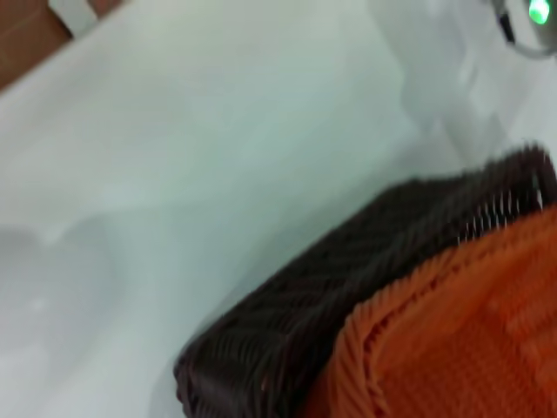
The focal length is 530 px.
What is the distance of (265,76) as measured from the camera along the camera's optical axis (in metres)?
0.313

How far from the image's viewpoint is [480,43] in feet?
1.562

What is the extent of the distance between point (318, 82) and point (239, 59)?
6.4 cm

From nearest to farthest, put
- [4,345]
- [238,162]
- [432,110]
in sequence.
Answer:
[4,345] → [238,162] → [432,110]

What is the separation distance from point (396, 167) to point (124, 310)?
232 millimetres

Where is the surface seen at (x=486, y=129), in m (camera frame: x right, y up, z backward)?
(0.188, 0.075, -0.492)

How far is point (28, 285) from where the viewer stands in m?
0.231

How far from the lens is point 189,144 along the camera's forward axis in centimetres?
28.1

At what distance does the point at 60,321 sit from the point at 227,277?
9.3cm

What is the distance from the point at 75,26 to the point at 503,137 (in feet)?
1.352

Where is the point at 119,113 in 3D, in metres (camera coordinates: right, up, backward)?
(-0.079, 0.046, -0.254)

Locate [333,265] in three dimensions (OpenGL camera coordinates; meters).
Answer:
(0.029, -0.032, -0.305)

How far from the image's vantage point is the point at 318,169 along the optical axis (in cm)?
34.6

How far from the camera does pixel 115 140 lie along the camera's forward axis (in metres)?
0.254

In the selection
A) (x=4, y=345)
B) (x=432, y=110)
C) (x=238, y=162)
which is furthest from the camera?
(x=432, y=110)

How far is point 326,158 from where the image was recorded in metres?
0.351

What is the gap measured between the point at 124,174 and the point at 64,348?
0.085m

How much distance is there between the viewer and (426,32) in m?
0.419

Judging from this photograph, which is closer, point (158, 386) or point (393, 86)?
point (158, 386)

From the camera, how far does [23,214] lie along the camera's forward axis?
0.750 feet

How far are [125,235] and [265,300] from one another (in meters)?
0.085

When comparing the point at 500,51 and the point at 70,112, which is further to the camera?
the point at 500,51
